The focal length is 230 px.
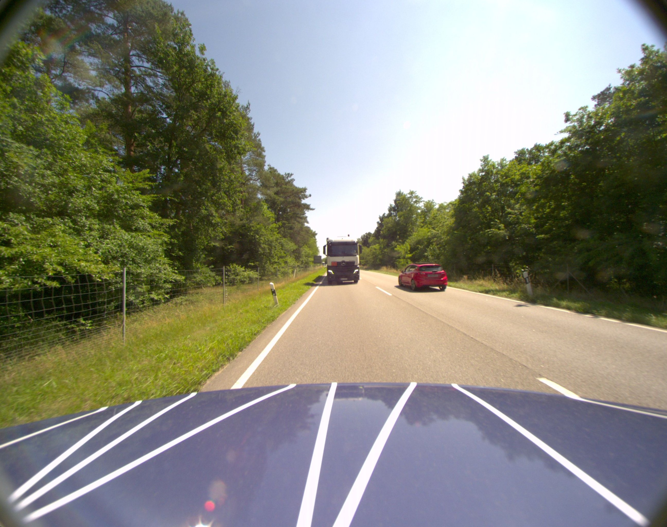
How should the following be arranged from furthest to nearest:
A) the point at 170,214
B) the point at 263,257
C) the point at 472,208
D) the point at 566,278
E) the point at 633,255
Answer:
the point at 263,257 → the point at 472,208 → the point at 170,214 → the point at 566,278 → the point at 633,255

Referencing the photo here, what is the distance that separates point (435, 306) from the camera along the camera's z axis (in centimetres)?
868

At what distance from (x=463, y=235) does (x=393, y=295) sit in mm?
12529

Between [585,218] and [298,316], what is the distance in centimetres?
1464

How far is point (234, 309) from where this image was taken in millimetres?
8668

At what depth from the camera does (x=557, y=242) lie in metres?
13.8

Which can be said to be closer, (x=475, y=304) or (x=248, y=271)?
(x=475, y=304)

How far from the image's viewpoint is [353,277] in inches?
741

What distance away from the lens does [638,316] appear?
6344 millimetres

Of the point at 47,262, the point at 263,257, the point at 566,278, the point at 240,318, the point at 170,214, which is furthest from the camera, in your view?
the point at 263,257

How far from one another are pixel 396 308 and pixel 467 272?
14.8 metres

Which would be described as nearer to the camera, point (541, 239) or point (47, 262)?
point (47, 262)

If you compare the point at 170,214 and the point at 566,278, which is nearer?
the point at 566,278

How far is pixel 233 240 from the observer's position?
2444cm

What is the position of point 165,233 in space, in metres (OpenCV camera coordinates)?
(-9.03, -1.74, 12.49)

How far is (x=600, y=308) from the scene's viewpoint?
7.01 m

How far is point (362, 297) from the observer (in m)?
11.4

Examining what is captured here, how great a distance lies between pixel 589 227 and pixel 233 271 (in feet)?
81.3

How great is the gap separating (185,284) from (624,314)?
1835 centimetres

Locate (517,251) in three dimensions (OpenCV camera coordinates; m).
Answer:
(12.84, -1.00, 16.45)

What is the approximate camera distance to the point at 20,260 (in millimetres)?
5214

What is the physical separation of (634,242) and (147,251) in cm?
1775

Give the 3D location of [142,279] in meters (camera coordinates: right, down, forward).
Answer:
(-6.82, 0.49, 8.30)
